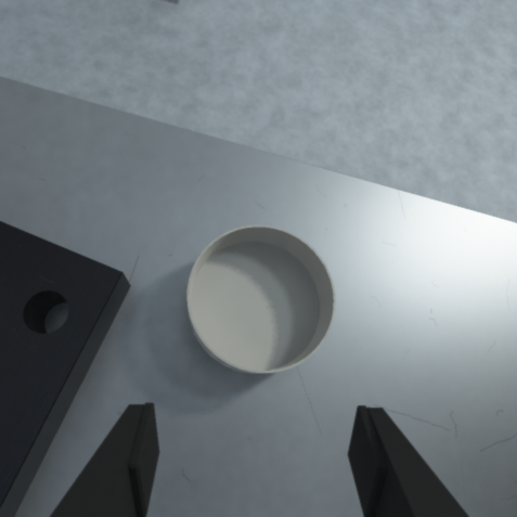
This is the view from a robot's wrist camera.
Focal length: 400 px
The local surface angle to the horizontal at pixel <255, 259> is 0°.
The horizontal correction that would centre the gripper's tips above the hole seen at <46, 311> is 9.9 cm.
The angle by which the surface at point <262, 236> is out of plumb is 2°.
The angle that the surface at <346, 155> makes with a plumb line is 90°.
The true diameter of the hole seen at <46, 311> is 2.2 cm.
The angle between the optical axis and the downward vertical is 20°.
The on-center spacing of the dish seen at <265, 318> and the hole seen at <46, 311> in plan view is 11.3 cm.
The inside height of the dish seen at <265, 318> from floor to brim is 2.4 cm.
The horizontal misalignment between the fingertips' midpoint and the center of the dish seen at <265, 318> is 6.2 cm.
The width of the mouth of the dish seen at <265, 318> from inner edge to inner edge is 8.1 cm.
